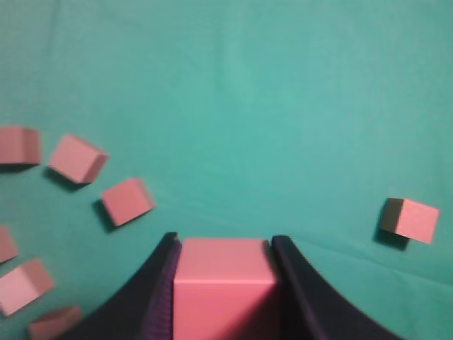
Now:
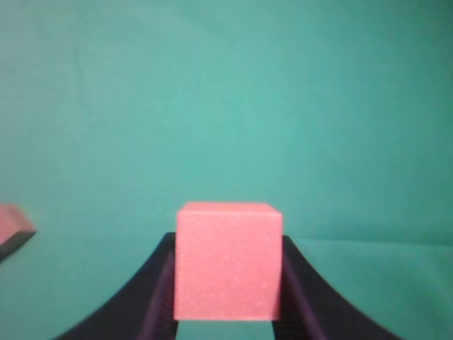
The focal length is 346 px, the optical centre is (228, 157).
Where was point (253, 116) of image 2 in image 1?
[390, 141]
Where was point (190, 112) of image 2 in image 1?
[329, 122]
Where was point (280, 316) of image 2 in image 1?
on the gripper
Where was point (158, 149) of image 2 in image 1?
[291, 152]
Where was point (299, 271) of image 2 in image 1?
on the gripper
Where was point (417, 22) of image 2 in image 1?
out of view
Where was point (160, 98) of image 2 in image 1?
[302, 100]
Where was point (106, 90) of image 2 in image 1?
[251, 79]
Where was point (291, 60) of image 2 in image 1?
[442, 91]
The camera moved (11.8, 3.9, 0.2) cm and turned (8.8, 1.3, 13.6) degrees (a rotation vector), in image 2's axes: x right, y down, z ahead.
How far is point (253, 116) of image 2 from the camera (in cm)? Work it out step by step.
In image 1: (390, 141)
Lens distortion: small
With the camera's turn undone = (390, 141) rotated by (-8.8, -1.3, -13.6) degrees = (378, 157)
Parallax in x = 378 - 253 = 125 px
Pixels from centre = 378 - 228 = 150 px
Depth = (focal length × move right - pixels from centre × move ahead) / parallax = (346 × 11.8 - 150 × 0.2) / 125 = (4082.8 - 30) / 125 = 4052.8 / 125 = 32.4 cm
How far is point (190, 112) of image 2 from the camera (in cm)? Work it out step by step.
In image 1: (329, 122)
Lens distortion: small
With the camera's turn undone = (329, 122) rotated by (-8.8, -1.3, -13.6) degrees = (315, 153)
Parallax in x = 315 - 190 = 125 px
Pixels from centre = 315 - 228 = 87 px
Depth = (focal length × move right - pixels from centre × move ahead) / parallax = (346 × 11.8 - 87 × 0.2) / 125 = (4082.8 - 17.4) / 125 = 4065.4 / 125 = 32.5 cm
